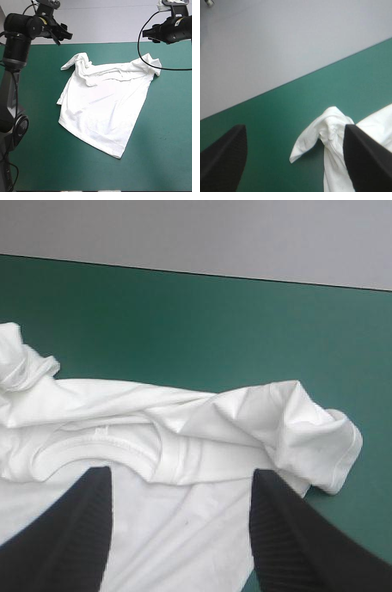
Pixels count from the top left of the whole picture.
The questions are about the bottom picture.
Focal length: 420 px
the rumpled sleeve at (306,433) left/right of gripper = right
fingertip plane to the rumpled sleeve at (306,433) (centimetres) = 22.1
